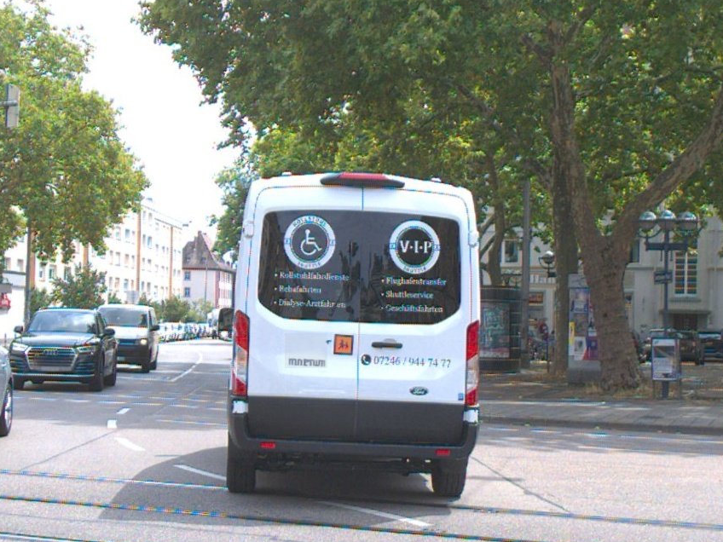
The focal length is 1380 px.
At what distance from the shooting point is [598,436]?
804 inches

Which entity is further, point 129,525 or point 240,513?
point 240,513

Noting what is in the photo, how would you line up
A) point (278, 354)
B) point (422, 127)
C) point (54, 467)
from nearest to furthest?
point (278, 354)
point (54, 467)
point (422, 127)

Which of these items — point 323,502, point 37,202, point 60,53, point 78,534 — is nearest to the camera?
point 78,534

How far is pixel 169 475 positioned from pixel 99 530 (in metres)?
3.62

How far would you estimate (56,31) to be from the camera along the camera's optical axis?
74394 mm

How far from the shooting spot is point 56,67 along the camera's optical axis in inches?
2903

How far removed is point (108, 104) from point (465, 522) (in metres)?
59.8

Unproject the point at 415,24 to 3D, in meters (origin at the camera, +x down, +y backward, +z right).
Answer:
(-4.21, -24.80, 0.95)

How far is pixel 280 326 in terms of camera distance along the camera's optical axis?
404 inches

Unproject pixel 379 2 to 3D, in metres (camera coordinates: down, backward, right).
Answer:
(-4.75, -25.66, 0.33)

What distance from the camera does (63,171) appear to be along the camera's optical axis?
71.4 m

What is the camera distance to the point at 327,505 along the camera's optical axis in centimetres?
1057

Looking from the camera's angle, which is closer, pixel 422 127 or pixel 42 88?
pixel 422 127

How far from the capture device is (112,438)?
54.1 ft

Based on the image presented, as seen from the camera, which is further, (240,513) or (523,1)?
(523,1)

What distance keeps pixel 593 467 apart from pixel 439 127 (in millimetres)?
33370

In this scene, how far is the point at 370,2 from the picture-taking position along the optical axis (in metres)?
25.7

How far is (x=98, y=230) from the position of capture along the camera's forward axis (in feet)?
225

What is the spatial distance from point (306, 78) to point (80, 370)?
11850mm

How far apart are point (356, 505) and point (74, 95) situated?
61263 millimetres

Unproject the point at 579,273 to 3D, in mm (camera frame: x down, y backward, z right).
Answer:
(53, -40404, 6308)

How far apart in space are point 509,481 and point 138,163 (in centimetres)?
6421
